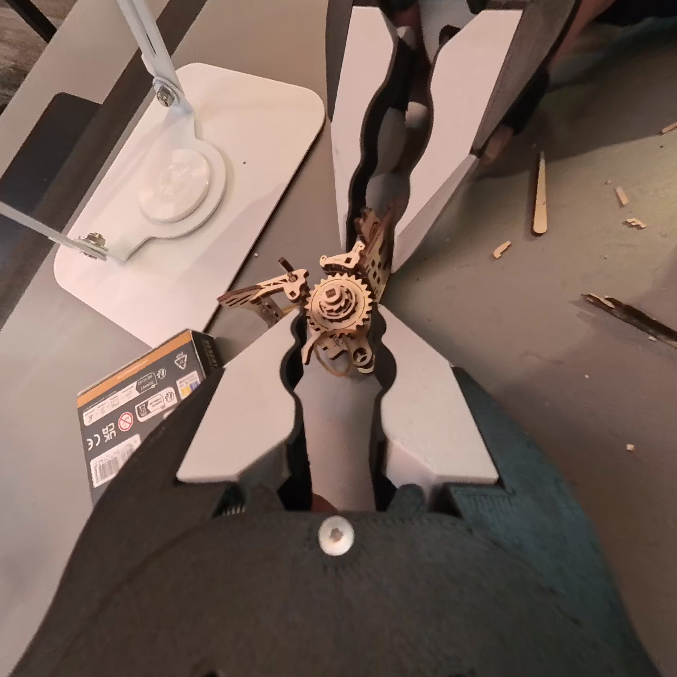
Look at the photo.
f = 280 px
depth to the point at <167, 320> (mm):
206
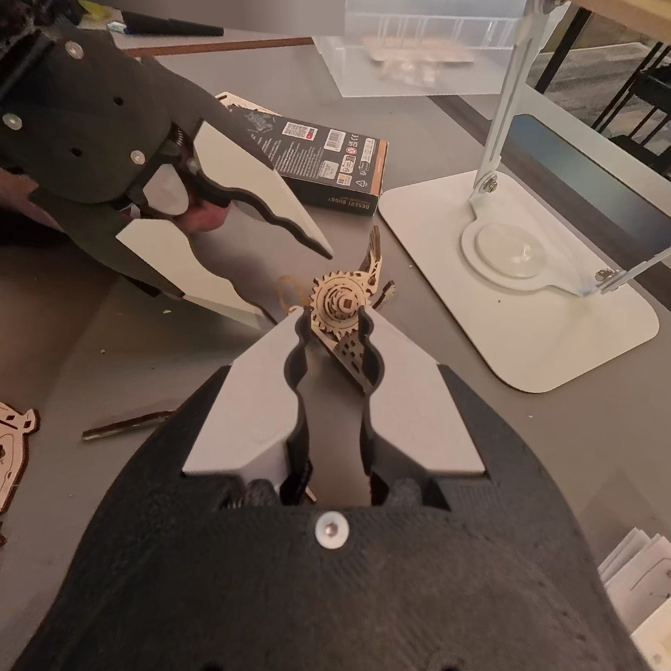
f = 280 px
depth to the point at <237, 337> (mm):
201
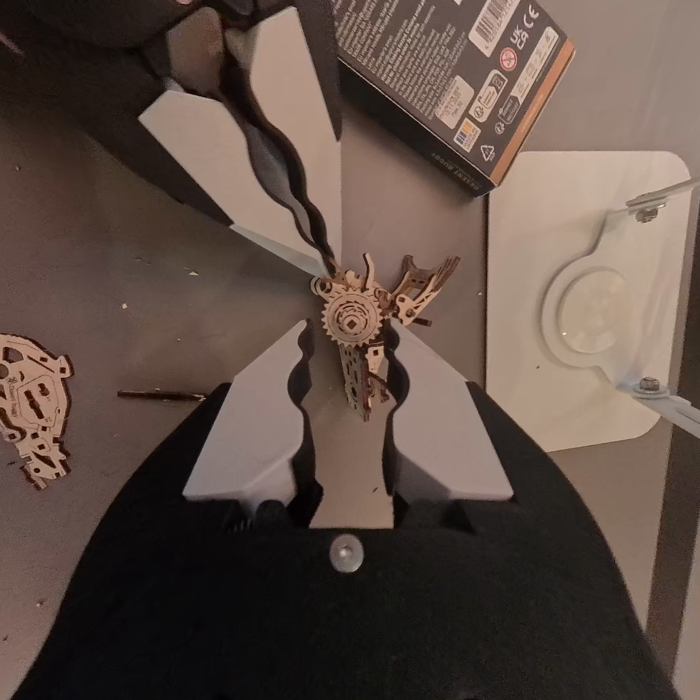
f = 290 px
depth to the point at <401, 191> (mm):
197
